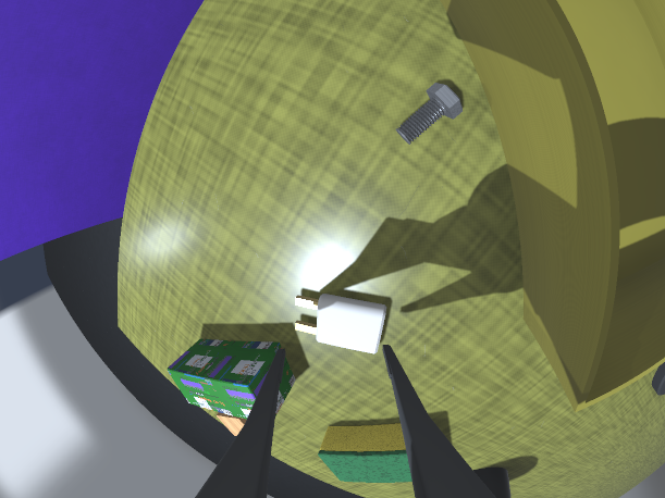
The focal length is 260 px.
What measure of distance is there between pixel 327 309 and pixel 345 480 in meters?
0.217

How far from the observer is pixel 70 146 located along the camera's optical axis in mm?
263

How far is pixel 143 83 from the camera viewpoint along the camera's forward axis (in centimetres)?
32.9

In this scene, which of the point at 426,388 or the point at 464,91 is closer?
the point at 464,91

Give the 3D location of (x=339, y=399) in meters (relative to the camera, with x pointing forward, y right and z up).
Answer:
(0.214, 0.006, -0.139)

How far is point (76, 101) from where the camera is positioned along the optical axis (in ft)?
0.740

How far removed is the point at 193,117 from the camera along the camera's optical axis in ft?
0.546

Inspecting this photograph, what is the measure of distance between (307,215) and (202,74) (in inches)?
5.60

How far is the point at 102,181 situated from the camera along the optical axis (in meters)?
0.382

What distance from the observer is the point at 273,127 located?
0.154 meters

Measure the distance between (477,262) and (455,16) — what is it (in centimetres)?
15.3

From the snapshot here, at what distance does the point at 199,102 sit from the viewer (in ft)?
0.529

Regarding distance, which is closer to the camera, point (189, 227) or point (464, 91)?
point (464, 91)

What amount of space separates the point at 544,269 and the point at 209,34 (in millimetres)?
278

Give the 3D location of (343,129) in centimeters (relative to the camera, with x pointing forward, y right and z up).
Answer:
(14.4, 0.7, 7.1)

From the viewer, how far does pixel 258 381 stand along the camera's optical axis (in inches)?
6.68

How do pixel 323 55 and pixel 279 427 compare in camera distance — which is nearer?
pixel 323 55
